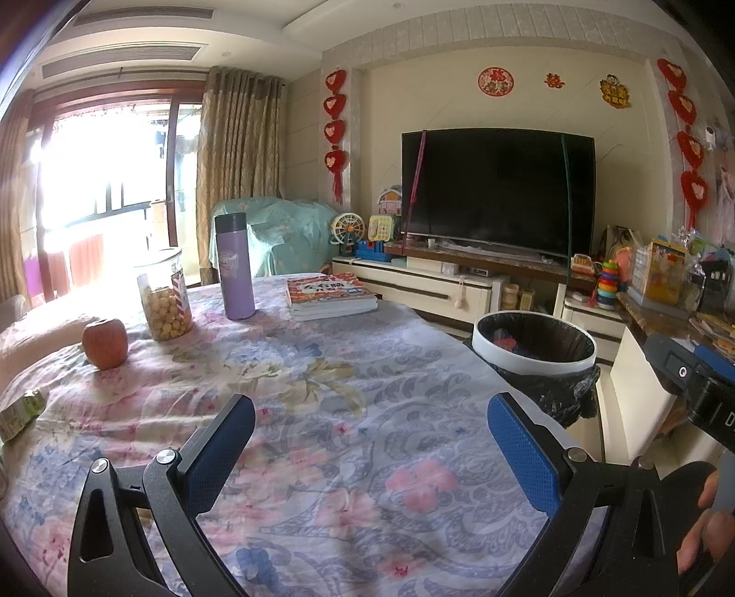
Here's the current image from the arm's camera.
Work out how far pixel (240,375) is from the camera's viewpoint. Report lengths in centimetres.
30.8 cm.
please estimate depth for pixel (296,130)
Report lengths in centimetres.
223.5 cm.
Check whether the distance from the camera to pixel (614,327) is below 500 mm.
No.
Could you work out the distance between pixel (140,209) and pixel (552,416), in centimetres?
381.1 cm.
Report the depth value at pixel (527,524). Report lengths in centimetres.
13.5 cm.
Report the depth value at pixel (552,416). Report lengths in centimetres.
26.9 cm.
